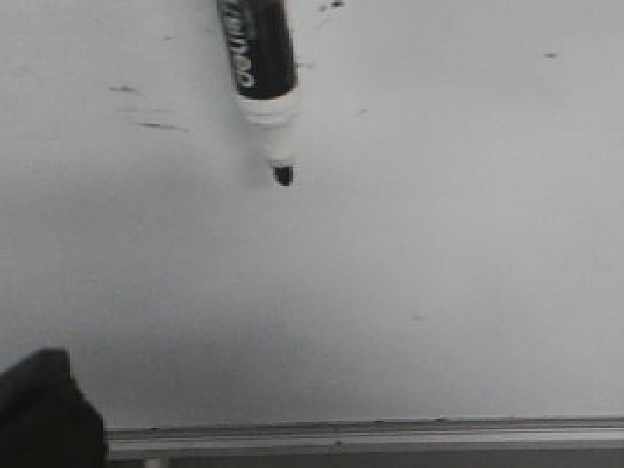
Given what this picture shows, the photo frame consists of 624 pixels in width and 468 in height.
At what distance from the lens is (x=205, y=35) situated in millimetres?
216

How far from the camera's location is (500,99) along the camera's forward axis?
220 mm

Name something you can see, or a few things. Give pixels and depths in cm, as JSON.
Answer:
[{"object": "black marker", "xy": [249, 6], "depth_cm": 17.7}]

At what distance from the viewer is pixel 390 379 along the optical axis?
0.30 m

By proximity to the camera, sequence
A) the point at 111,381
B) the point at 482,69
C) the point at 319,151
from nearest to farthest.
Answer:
1. the point at 482,69
2. the point at 319,151
3. the point at 111,381

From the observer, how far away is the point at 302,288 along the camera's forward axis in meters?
0.28

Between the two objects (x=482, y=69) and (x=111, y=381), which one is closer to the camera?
(x=482, y=69)

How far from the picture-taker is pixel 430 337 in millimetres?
287

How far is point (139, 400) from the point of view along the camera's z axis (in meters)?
0.32

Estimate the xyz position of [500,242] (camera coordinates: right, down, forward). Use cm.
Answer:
(5.7, 0.3, 25.5)

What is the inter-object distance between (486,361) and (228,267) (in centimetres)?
9.4

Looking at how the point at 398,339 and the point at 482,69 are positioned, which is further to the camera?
the point at 398,339

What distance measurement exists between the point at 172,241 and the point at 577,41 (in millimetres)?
133

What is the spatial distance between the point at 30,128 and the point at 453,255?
0.414ft

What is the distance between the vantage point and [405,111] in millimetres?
226

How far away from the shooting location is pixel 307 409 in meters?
0.32

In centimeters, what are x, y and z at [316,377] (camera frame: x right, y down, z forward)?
(0.2, 5.1, 30.8)

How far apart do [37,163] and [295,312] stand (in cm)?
9.2
